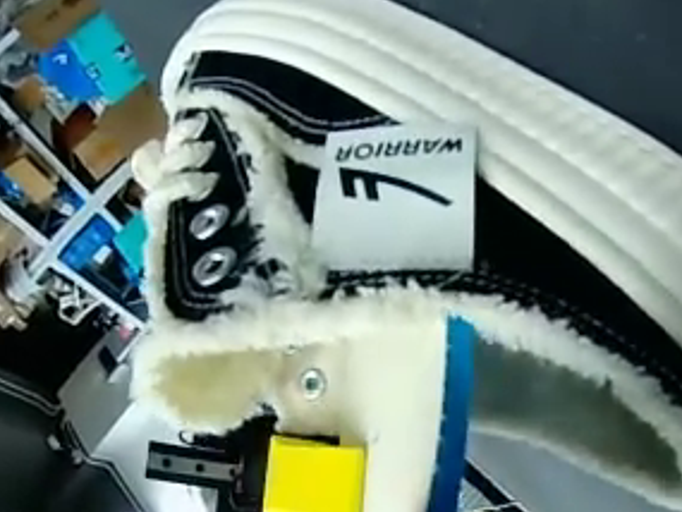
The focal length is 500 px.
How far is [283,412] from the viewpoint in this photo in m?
0.174

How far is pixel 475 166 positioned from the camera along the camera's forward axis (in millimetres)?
108

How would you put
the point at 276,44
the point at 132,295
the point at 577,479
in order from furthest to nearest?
the point at 132,295, the point at 577,479, the point at 276,44

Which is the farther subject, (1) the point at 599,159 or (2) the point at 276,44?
(2) the point at 276,44

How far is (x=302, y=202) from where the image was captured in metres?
0.126

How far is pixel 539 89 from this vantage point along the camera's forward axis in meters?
0.113

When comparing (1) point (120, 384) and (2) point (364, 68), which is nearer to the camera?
(2) point (364, 68)

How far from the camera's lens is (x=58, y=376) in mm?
4069

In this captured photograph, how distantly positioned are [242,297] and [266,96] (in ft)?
0.228

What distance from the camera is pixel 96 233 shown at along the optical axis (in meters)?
2.989

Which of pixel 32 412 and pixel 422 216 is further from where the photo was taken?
pixel 32 412

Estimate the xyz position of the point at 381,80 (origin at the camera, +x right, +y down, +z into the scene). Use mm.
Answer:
(9, -48, 130)

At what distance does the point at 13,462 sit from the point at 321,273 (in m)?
4.448

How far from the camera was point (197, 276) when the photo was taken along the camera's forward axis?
4.89 inches

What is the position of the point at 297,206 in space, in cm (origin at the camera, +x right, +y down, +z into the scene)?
(-1.1, -1.2, 12.5)

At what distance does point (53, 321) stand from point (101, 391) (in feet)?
2.506

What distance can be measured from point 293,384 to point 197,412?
0.037 meters

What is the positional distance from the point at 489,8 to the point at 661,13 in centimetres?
4.6

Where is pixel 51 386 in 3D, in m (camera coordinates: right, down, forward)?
(-2.769, 1.032, 4.084)

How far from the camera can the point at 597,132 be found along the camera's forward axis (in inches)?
4.05

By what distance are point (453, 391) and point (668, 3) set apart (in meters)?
0.088

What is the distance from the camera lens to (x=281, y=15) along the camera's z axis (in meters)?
0.152

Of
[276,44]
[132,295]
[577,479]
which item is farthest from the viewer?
[132,295]
